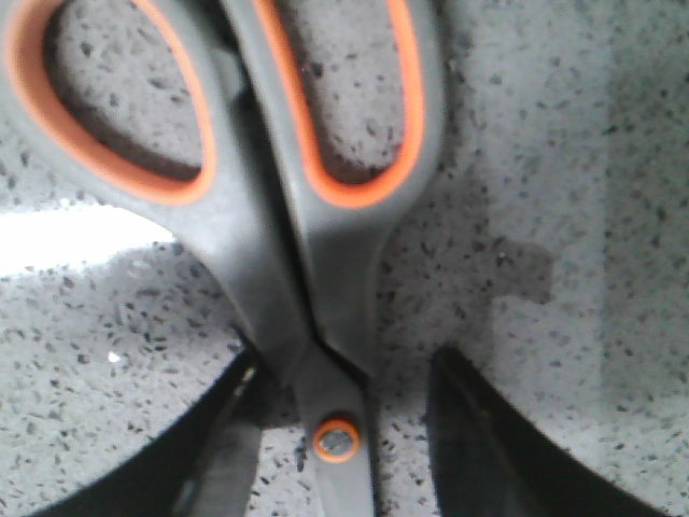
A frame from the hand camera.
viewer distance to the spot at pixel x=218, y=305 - 12 cm
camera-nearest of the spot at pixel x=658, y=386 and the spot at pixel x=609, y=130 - the spot at pixel x=609, y=130
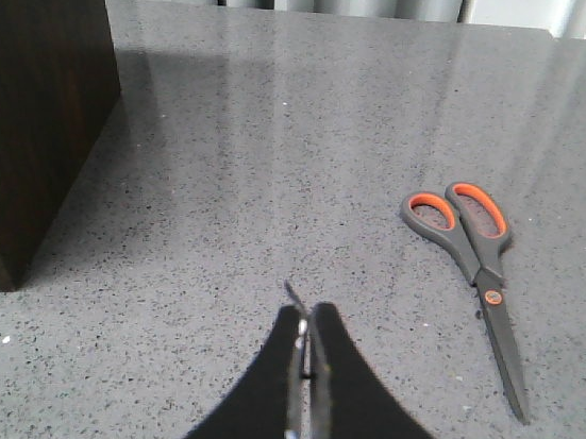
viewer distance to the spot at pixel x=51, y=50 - 36 cm
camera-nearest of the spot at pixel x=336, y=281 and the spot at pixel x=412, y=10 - the spot at pixel x=336, y=281
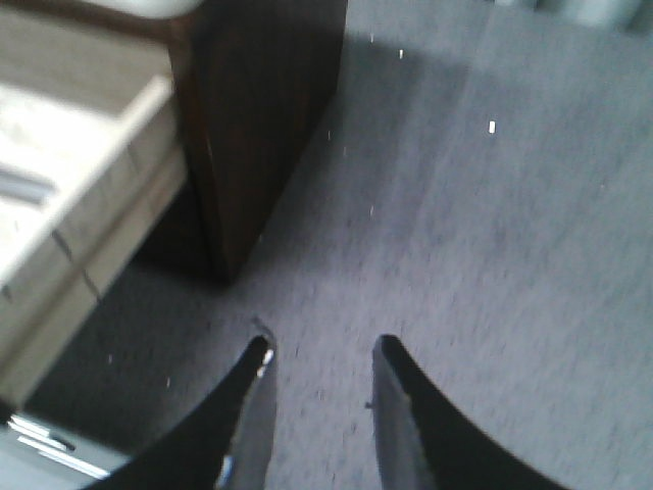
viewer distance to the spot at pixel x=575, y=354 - 35 cm
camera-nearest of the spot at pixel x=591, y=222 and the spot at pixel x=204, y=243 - the spot at pixel x=204, y=243
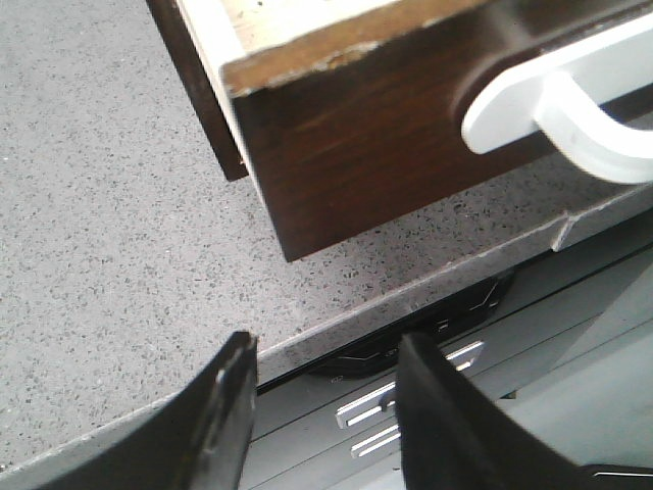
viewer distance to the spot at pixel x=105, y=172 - 34 cm
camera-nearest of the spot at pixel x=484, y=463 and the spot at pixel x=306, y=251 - the spot at pixel x=484, y=463
